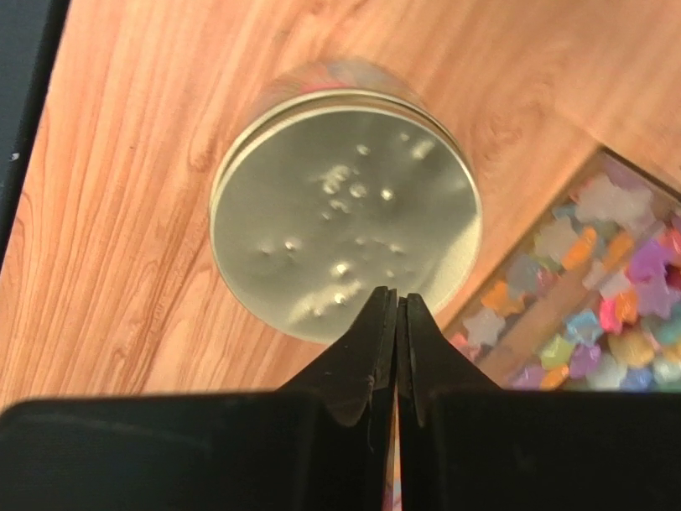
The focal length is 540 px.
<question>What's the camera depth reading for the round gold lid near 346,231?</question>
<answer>approx. 16 centimetres</answer>
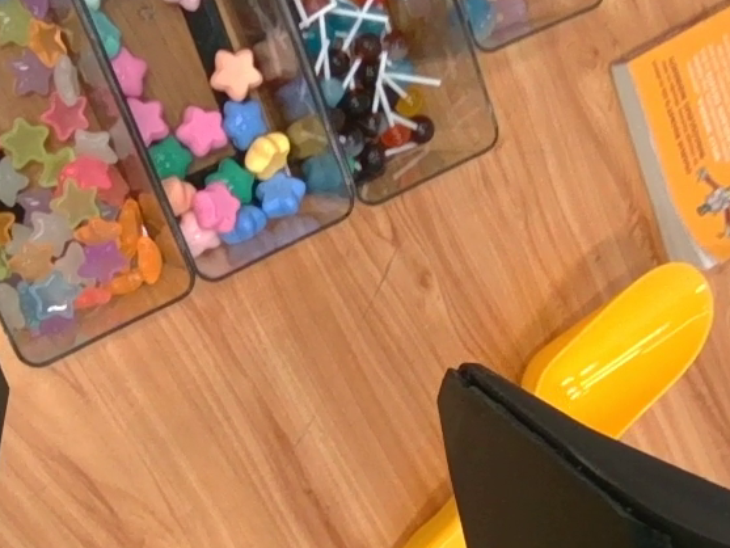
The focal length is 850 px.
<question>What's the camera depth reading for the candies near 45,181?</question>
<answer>approx. 36 centimetres</answer>
